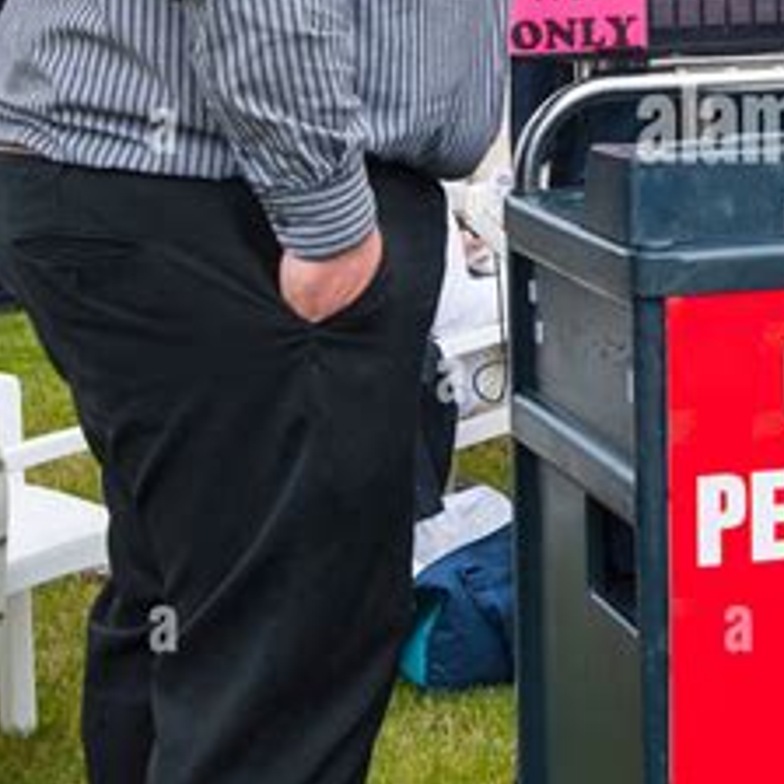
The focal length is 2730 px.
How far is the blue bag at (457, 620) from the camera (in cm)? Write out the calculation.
Edges: (463, 545), (462, 695)
True size ~ 32.9 cm
Size in the image = sqrt((463 - 462)**2 + (695 - 545)**2) = 150 px
Distance from the camera = focal length * true size / size in the image = 2730 * 32.9 / 150 = 598.8 cm
